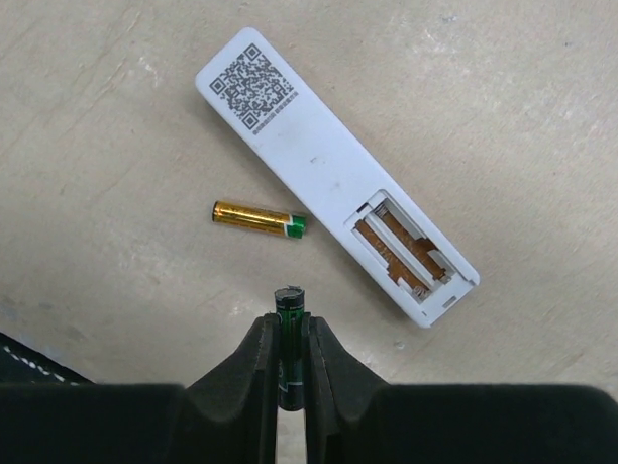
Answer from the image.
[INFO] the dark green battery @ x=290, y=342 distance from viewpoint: 0.111 m
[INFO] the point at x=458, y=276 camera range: 0.194 m
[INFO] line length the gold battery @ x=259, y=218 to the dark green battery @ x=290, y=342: 0.097 m
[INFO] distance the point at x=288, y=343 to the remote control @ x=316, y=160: 0.096 m
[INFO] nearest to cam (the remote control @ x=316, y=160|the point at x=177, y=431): the point at x=177, y=431
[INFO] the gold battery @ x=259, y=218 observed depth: 0.200 m
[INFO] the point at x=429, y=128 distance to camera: 0.206 m
